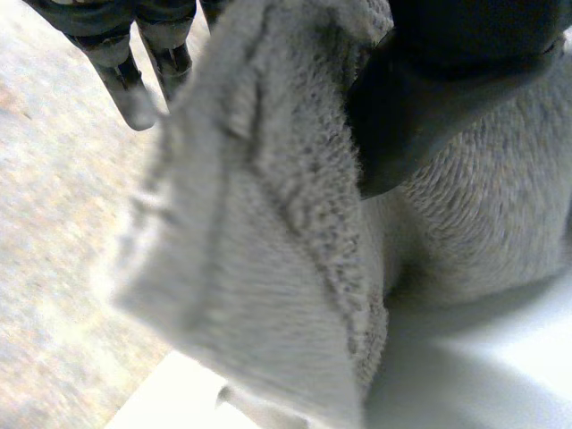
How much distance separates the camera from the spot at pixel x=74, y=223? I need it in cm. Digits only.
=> 48.9
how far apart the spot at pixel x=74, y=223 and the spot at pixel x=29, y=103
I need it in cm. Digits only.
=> 17.4
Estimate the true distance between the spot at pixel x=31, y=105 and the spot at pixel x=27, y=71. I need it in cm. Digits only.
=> 4.7
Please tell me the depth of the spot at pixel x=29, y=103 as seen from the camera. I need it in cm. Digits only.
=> 47.5
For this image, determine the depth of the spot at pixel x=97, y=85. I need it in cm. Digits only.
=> 50.8
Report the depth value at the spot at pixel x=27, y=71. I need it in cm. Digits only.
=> 47.6
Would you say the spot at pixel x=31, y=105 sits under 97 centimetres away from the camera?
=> Yes.
